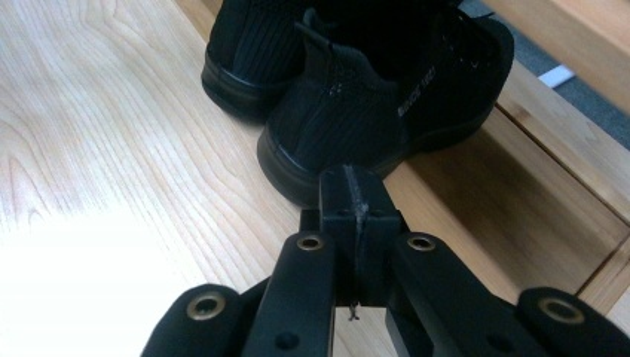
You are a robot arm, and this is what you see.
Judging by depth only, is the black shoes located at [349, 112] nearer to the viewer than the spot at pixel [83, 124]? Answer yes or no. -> yes
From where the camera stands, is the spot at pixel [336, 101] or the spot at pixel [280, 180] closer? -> the spot at pixel [336, 101]
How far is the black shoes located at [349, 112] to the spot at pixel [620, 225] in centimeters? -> 26.8cm
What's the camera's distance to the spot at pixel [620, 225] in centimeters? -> 27.2cm
